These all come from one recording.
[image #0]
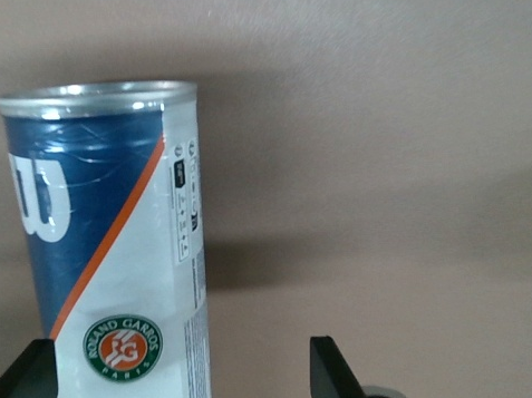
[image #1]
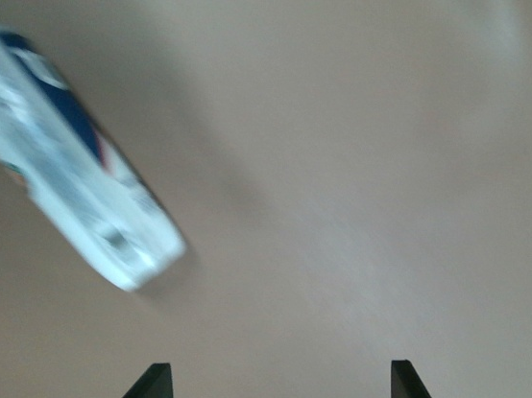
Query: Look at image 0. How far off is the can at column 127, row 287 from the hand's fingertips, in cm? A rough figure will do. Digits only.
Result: 3
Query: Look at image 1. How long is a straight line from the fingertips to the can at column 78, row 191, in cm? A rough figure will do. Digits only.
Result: 22
